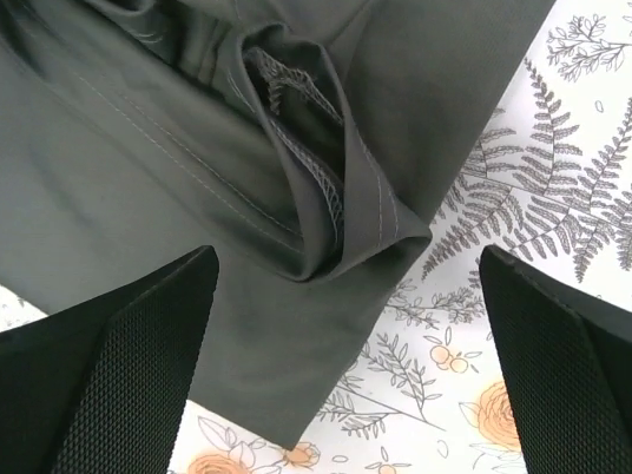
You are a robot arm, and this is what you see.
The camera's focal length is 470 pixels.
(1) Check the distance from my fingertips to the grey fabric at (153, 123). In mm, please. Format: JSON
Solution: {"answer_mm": 100}
